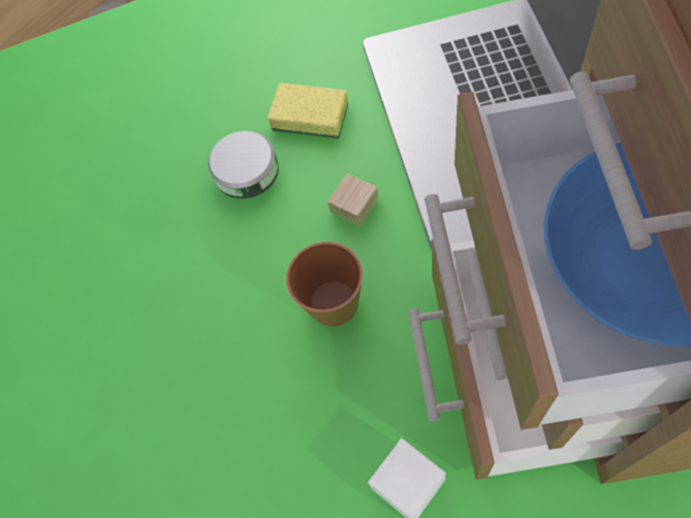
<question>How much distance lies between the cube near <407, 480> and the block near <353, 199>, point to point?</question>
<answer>Approximately 13.1in.</answer>
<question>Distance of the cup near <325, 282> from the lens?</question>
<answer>Depth: 31.4in.</answer>
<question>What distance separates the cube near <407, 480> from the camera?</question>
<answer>About 25.5in from the camera.</answer>
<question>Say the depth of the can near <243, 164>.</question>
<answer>It's roughly 33.4in from the lens.</answer>
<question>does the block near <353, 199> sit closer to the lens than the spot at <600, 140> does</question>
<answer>Nope</answer>
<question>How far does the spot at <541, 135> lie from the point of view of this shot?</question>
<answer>I'd estimate 21.1in.</answer>
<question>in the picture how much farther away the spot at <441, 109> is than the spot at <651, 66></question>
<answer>It's 19.8in deeper.</answer>
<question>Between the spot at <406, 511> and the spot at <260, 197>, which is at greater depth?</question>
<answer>That would be the spot at <260, 197>.</answer>
